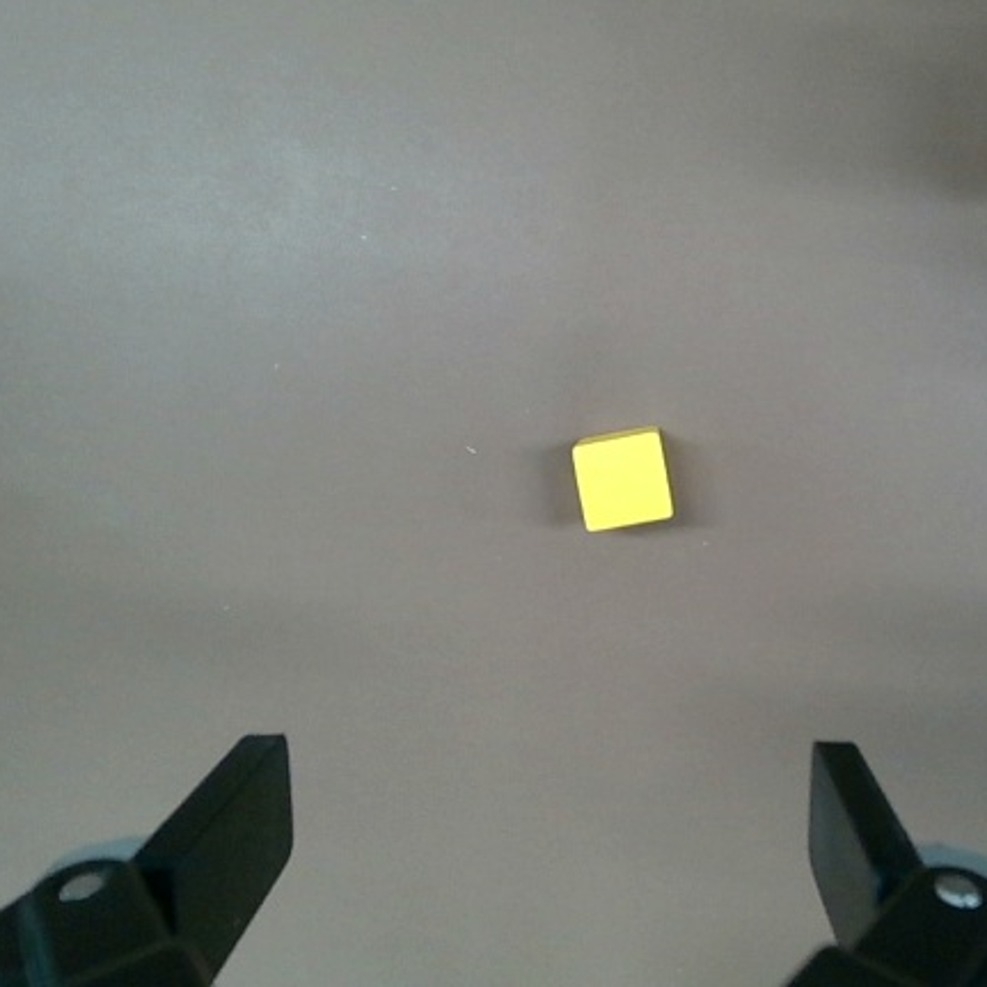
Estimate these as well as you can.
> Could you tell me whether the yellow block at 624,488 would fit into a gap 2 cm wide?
no
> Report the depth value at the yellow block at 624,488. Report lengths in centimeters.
About 49.7 cm.
